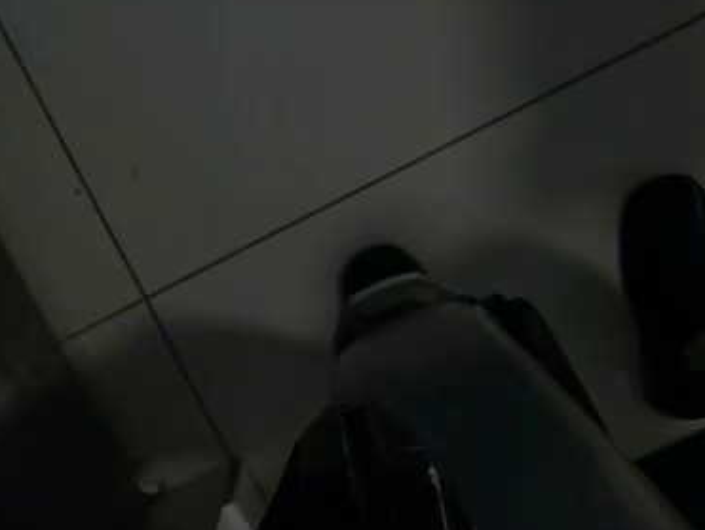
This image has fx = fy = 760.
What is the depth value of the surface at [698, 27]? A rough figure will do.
Approximately 63 cm.
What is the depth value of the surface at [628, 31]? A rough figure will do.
Approximately 61 cm.
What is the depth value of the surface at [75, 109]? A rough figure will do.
Approximately 56 cm.
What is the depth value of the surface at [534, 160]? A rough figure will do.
Approximately 62 cm.
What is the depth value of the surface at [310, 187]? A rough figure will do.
Approximately 60 cm.
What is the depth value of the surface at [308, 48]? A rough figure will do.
Approximately 59 cm.
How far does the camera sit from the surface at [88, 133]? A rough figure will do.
Approximately 57 cm.
